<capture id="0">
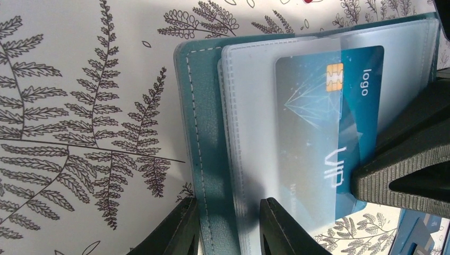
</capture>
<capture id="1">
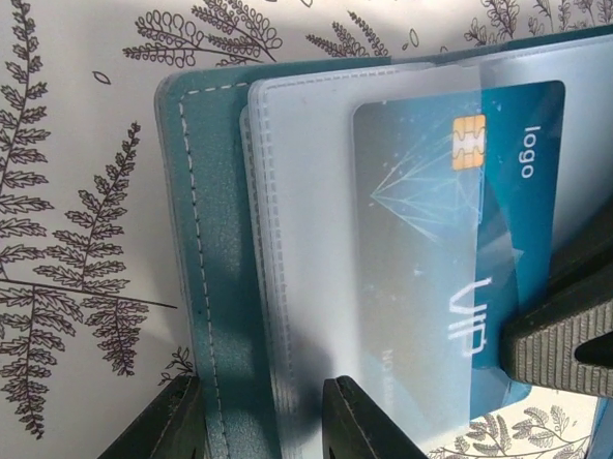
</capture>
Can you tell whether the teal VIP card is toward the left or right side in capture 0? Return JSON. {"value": "right"}
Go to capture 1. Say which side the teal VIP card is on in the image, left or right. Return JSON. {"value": "right"}
